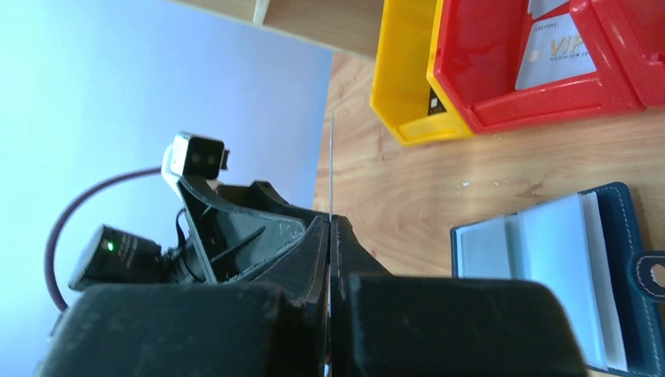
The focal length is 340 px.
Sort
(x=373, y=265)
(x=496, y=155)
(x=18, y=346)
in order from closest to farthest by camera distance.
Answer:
(x=373, y=265) < (x=496, y=155) < (x=18, y=346)

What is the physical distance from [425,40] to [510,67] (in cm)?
14.0

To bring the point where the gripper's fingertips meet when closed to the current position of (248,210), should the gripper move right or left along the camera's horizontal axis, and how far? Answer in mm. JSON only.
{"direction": "left", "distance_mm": 54}

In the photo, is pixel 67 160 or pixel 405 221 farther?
pixel 67 160

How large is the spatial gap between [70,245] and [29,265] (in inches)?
3.07

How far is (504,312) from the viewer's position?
32 millimetres

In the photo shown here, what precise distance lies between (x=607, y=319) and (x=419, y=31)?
333mm

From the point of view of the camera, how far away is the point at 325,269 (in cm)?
8.9

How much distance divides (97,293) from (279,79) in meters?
0.87

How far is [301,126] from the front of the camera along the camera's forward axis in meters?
0.86

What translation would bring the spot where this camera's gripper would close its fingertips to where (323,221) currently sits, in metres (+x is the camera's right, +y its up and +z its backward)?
(0.004, 0.004, 0.013)

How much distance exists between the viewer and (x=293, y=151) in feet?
2.80

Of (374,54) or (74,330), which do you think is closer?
(74,330)

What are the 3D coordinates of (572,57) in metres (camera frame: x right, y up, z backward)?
(0.172, 0.091, -0.236)

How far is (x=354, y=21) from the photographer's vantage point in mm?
564

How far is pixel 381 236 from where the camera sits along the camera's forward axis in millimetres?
473

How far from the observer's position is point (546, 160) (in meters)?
0.25

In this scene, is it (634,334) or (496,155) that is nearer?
(634,334)

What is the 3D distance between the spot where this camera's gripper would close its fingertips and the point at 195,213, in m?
0.15

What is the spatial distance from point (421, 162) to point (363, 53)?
0.849ft

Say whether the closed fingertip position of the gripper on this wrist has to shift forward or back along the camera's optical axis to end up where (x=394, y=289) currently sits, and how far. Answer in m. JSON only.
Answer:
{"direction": "back", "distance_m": 0.116}

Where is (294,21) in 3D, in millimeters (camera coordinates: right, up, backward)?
(-54, 259, -528)

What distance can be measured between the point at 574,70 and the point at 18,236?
0.93 m

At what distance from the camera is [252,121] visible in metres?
0.82

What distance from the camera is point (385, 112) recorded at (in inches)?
15.11

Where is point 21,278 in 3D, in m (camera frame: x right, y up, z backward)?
(-0.619, -0.185, -0.670)

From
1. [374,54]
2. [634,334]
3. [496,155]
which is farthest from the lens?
[374,54]
